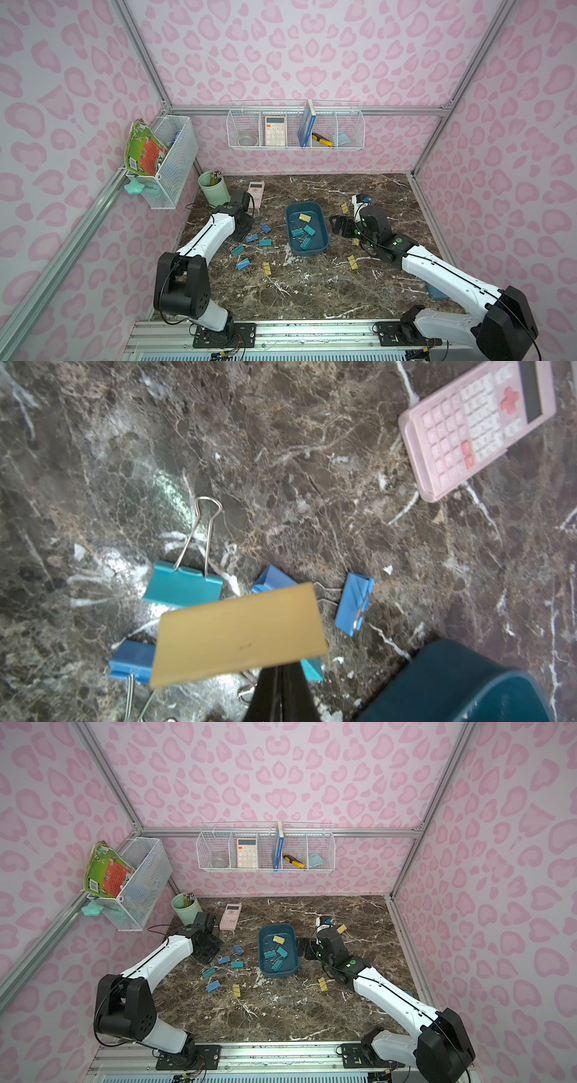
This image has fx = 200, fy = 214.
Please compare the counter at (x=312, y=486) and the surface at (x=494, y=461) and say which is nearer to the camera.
The counter at (x=312, y=486)
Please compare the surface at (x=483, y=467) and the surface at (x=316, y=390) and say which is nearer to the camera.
The surface at (x=316, y=390)
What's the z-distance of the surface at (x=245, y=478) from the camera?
About 16.0 centimeters
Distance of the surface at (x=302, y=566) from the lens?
About 18.4 centimeters
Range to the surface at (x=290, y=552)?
About 17.9 centimeters
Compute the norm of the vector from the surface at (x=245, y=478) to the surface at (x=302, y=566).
About 8.7 centimeters
